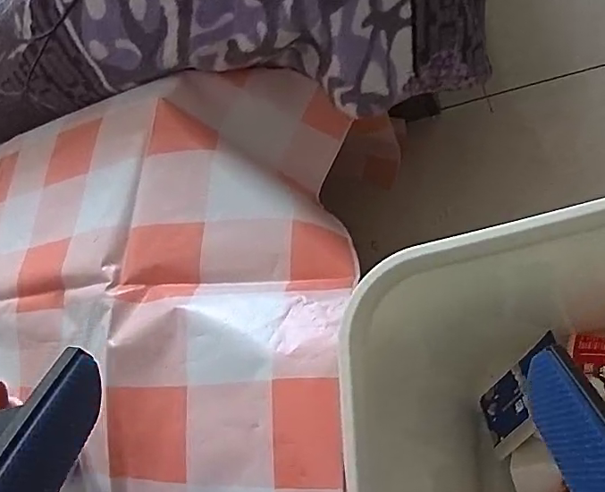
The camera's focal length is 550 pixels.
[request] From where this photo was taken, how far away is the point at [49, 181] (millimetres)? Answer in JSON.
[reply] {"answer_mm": 424}
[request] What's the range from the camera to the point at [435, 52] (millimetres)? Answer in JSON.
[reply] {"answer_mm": 400}
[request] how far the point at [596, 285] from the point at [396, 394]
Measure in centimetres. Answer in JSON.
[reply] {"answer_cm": 12.6}
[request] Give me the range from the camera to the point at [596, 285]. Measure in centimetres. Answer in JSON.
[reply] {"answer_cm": 27.5}
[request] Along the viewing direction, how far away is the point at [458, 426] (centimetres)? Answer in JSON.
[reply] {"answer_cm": 38.5}
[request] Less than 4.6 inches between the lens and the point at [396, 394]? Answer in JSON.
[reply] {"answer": false}
